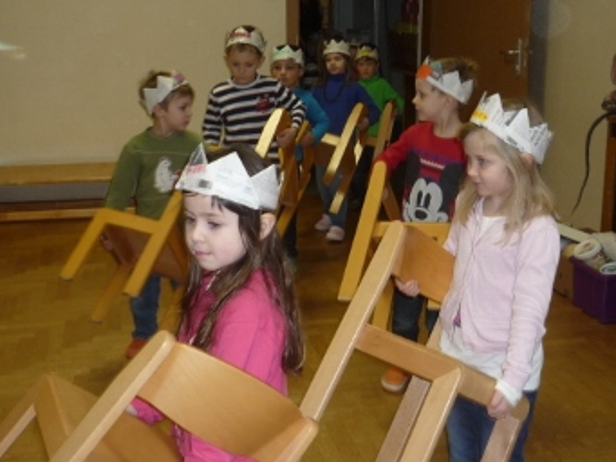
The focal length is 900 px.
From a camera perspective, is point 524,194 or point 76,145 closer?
point 524,194

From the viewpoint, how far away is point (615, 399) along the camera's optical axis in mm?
3231

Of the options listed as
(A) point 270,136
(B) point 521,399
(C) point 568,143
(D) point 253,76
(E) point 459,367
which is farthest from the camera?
(C) point 568,143

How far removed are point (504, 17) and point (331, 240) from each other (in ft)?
5.58

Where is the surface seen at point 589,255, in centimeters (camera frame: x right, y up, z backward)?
(127, -11, -408)

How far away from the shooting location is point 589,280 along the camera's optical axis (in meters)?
4.04

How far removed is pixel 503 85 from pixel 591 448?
10.2ft

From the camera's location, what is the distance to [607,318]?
13.0 ft

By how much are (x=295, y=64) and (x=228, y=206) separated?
3.43 metres

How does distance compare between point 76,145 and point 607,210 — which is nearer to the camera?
point 607,210

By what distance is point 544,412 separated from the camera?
314cm

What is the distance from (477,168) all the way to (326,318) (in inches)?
86.1

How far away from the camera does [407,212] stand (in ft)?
10.1

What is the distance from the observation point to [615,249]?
403 centimetres

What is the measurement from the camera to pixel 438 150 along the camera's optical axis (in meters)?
3.00

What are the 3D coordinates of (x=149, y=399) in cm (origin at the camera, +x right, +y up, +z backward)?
(-21, -22, -119)

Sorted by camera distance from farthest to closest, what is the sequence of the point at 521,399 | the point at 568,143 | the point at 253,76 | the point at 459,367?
the point at 568,143
the point at 253,76
the point at 521,399
the point at 459,367

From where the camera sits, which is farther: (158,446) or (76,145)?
(76,145)

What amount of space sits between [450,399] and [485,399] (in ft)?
0.77

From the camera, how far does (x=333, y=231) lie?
16.0 feet

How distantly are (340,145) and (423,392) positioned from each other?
8.04 feet

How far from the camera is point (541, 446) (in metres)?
2.90

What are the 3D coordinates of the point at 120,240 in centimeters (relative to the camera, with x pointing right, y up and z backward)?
(-65, -3, -312)
